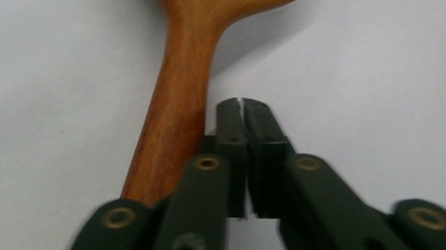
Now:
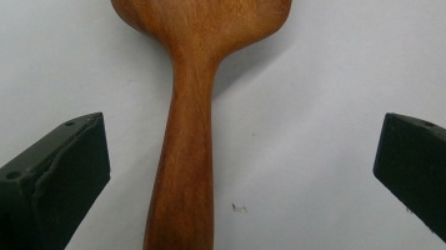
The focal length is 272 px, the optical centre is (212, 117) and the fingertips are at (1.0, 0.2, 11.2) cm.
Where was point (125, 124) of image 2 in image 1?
[106, 96]
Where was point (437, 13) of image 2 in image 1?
out of view
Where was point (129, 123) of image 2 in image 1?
[111, 94]
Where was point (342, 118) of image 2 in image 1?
[363, 113]
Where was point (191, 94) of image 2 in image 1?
[186, 61]
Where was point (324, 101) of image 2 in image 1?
[343, 92]
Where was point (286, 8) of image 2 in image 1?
out of view
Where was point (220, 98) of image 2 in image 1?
[221, 76]
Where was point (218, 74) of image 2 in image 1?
[221, 42]
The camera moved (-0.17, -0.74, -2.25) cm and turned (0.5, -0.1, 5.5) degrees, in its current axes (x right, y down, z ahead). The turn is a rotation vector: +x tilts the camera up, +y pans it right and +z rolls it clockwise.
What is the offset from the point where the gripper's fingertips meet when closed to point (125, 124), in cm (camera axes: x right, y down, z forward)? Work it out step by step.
Same point in image 1: (106, 96)
Lens distortion: small
Without the rotation = (106, 96) rotated by (-0.5, 0.1, -5.5) degrees = (105, 109)
Parallax in x = 105 − 125 = -20 px
Pixels from centre = 105 − 212 = -107 px
Depth = (focal length × move right − pixels from centre × move ahead) / parallax = (272 × (-0.17) − (-107) × (-2.25)) / (-20) = (-46.24 − 240.75) / (-20) = -286.99 / (-20) = 14.3 cm
Right of the camera = (x − centre x) × depth / focal length = (125 − 212) × 14.3 / 272 = -4.6 cm
Down from the camera = (y − centre y) × depth / focal length = (124 − 117) × 14.3 / 272 = 0.4 cm
From the fingertips = (right, down, depth) − fingertips = (-4.6, 0.4, 14.3) − (1.0, 0.2, 11.2) = (-5.6, 0.2, 3.1) cm
Would closing now pinch that exact spot? no
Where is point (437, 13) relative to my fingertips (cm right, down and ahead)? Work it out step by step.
Same point in image 1: out of view, so can't triangulate
Depth by eye ≈ 16.0 cm
Right of the camera ≈ 13.4 cm
Down from the camera ≈ -6.2 cm
From the fingertips = (right, down, depth) − fingertips = (13.4, -6.2, 16.0) − (1.0, 0.2, 11.2) = (12.4, -6.4, 4.8) cm
Would closing now pinch that exact spot? no
